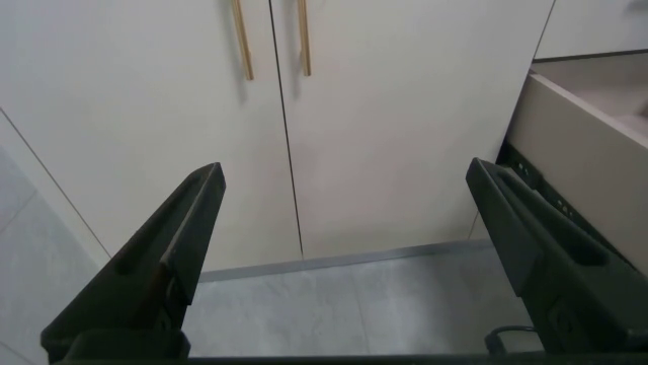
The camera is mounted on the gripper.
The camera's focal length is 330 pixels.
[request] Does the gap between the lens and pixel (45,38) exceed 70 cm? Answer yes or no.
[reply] no
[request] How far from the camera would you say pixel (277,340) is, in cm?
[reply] 74.9 cm
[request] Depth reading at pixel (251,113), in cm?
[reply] 51.2 cm
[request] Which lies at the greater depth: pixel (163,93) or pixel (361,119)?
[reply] pixel (361,119)
